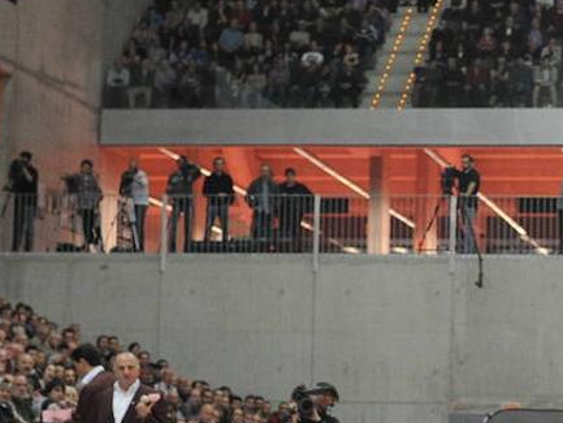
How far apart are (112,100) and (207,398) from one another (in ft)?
50.9

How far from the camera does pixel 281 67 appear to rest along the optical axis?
40487mm

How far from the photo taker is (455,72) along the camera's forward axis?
39.7 m

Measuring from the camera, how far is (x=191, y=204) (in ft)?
105

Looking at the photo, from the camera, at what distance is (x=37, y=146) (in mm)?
37137

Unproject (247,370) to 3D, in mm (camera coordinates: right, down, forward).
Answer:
(-515, 2430, 30700)

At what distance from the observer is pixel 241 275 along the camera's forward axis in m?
30.9

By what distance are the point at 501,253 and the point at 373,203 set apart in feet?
22.5

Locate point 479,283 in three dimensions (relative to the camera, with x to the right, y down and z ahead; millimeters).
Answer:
(2940, 1065, 29635)

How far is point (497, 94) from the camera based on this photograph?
38965 millimetres

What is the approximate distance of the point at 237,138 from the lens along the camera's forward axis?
131ft

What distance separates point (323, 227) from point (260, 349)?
6.91 feet

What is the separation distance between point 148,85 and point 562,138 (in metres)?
8.32

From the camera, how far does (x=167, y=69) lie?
40.4 meters

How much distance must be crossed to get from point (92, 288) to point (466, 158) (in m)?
6.53

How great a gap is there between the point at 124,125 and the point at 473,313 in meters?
12.6

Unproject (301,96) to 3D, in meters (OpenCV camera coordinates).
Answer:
(0.40, -2.29, 40.15)

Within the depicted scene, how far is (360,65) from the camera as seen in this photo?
40887mm
